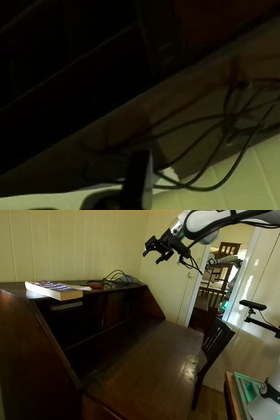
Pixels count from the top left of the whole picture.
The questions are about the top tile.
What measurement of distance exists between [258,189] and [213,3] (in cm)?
31.9

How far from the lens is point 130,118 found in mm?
492

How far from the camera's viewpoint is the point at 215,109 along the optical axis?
514mm

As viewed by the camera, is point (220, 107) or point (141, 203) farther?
point (220, 107)

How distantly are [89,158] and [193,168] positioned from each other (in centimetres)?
19.4

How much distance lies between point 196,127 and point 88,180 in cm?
18.2

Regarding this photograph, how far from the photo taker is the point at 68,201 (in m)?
0.665

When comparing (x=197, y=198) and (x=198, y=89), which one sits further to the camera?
(x=197, y=198)

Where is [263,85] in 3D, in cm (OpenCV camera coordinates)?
(15.2, -2.5, 48.5)

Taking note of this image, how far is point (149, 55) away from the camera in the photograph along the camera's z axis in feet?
1.582

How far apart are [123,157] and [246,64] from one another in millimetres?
227

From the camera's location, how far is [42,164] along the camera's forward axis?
0.549 metres

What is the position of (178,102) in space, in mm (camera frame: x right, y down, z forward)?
(46, -2, 483)

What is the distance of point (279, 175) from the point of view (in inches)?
23.95

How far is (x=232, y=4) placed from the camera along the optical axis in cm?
43.5

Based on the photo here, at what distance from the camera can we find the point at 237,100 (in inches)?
19.73

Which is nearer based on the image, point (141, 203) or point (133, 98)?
point (141, 203)
